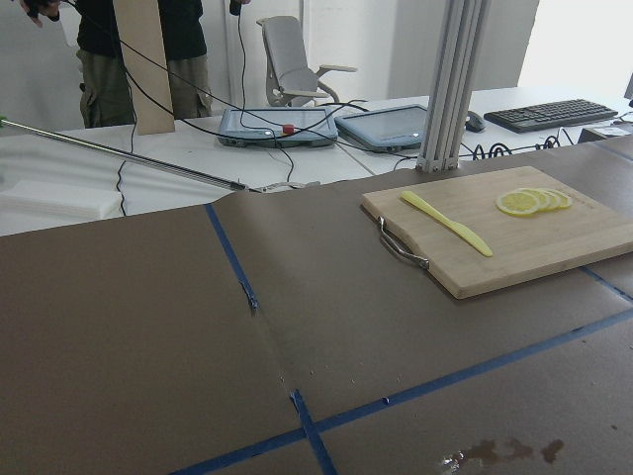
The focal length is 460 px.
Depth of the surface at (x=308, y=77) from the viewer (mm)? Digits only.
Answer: 2258
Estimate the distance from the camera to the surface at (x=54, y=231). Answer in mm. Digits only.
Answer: 598
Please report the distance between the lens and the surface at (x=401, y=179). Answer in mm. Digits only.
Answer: 751
